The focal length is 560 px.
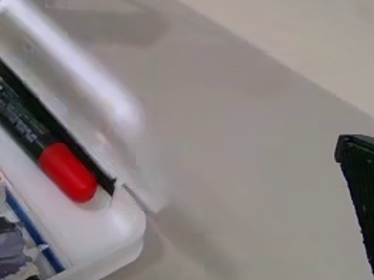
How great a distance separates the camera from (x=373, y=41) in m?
0.476

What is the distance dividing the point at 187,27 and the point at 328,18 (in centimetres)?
13.4

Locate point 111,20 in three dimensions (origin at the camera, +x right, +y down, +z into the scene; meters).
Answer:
(-0.058, -0.092, 0.419)

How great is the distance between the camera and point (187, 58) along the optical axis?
0.400 m

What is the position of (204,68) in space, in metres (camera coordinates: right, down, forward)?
(0.011, -0.050, 0.394)

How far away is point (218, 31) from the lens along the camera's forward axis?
440mm

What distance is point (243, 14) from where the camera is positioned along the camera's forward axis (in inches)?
18.48

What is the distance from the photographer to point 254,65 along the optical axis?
41.1 centimetres

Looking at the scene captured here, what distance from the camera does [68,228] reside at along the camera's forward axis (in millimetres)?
262

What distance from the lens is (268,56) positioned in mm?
424

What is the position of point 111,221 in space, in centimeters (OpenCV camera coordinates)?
(-3.7, 4.0, 27.1)

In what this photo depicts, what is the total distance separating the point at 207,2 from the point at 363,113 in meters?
0.164

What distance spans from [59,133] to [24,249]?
71 mm

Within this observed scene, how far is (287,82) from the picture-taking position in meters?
0.403

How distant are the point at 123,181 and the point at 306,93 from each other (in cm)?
17.5

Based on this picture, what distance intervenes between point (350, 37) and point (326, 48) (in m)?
0.036

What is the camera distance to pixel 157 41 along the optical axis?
40.9cm
